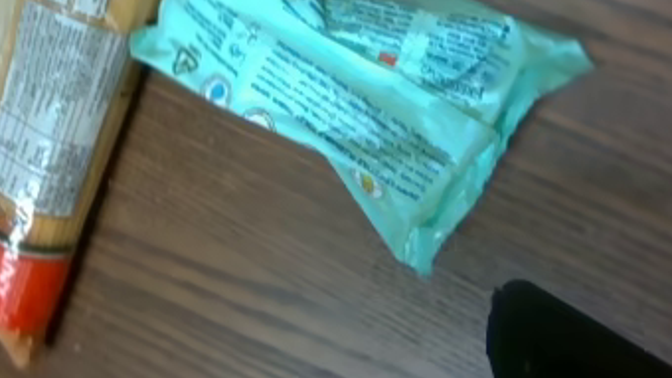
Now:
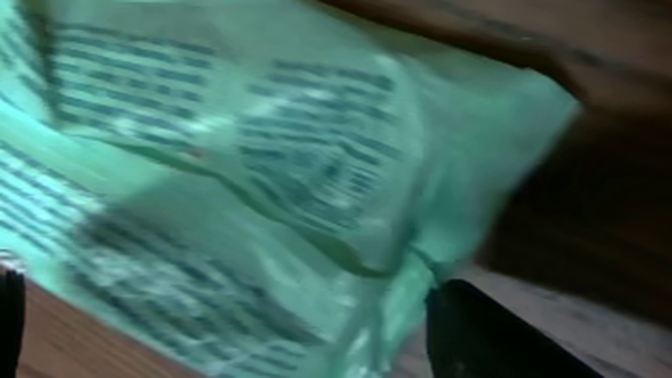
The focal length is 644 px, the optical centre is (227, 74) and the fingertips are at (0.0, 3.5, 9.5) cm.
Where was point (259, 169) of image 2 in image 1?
[430, 70]
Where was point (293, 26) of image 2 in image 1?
[458, 1]
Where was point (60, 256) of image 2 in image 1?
[296, 112]
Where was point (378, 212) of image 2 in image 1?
[495, 91]
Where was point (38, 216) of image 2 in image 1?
[292, 86]
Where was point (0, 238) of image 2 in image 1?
[258, 100]
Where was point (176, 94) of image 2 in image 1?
[396, 22]
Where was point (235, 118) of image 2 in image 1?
[428, 36]
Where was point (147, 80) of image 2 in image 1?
[379, 15]
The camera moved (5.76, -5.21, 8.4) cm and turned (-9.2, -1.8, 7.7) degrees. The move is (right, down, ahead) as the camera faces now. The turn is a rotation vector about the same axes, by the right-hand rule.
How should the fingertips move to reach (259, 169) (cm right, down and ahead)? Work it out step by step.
Same point in image 1: (430, 70)
Lens distortion: small
Without the rotation = (430, 70) rotated by (9.2, 1.8, -7.7) degrees = (447, -64)
Shift in y = -64 − 169 = -233 px
Pixels from centre = -64 − 74 = -138 px
Depth = (focal length × move down − pixels from centre × move ahead) ÷ shift = (644 × (-5.21) − (-138) × 8.4) ÷ (-233) = (-3355.24 − (-1159.2)) ÷ (-233) = -2196.04 ÷ (-233) = 9.4 cm
Right of the camera = (x − centre x) × depth ÷ focal length = (259 − 227) × 9.4 ÷ 644 = 0.5 cm
Down from the camera = (y − centre y) × depth ÷ focal length = (169 − 74) × 9.4 ÷ 644 = 1.4 cm
Offset = (right, down, depth) − fingertips = (0.5, 1.4, 9.4) − (0.0, 3.5, 9.5) = (0.5, -2.1, -0.1) cm
Between the fingers? no
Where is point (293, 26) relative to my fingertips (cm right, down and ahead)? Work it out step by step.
Same point in image 1: (458, 1)
Lens distortion: small
Without the rotation = (458, 1) rotated by (9.2, 1.8, -7.7) degrees = (470, -142)
Shift in x = 470 − 293 = 177 px
Pixels from centre = 470 − 227 = 243 px
Depth = (focal length × move right − pixels from centre × move ahead) ÷ shift = (644 × 5.76 − 243 × 8.4) ÷ 177 = (3709.44 − 2041.2) ÷ 177 = 1668.24 ÷ 177 = 9.4 cm
Right of the camera = (x − centre x) × depth ÷ focal length = (293 − 227) × 9.4 ÷ 644 = 1.0 cm
Down from the camera = (y − centre y) × depth ÷ focal length = (26 − 74) × 9.4 ÷ 644 = -0.7 cm
Offset = (right, down, depth) − fingertips = (1.0, -0.7, 9.4) − (0.0, 3.5, 9.5) = (1.0, -4.2, -0.1) cm
Between the fingers? no
